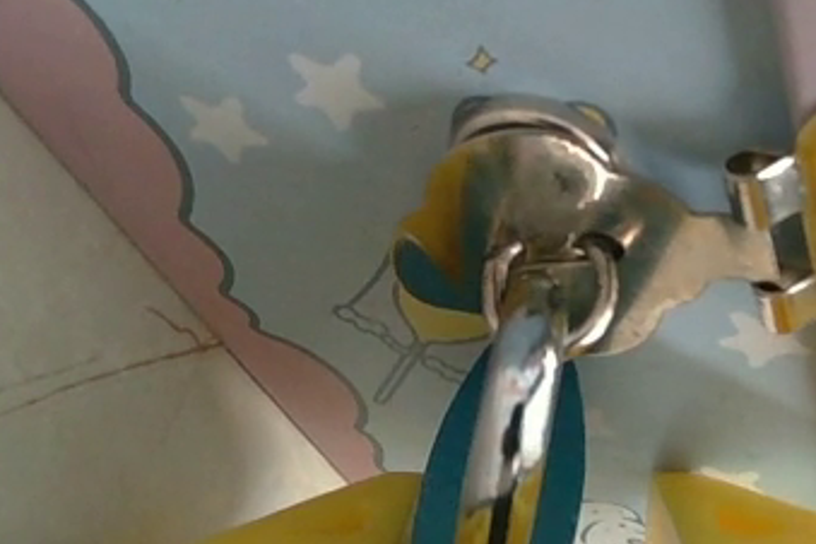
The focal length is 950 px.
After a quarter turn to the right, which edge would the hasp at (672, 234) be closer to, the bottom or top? bottom
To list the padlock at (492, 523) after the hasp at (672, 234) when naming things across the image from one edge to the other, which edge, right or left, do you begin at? right
